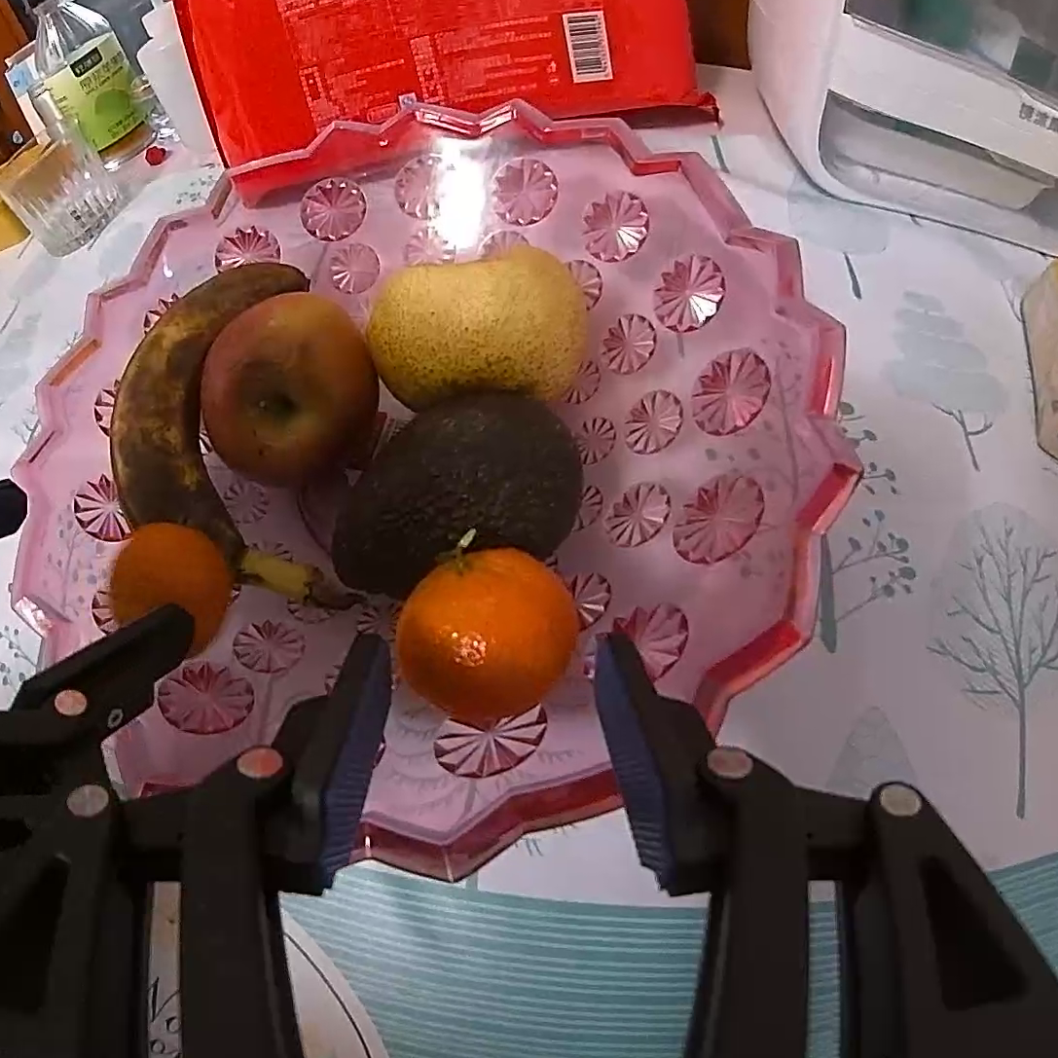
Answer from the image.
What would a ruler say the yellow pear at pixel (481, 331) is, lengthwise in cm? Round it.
7cm

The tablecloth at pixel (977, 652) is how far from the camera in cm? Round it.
16cm

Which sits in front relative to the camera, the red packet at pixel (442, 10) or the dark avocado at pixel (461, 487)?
The dark avocado

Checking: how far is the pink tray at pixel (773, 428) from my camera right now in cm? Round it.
15cm

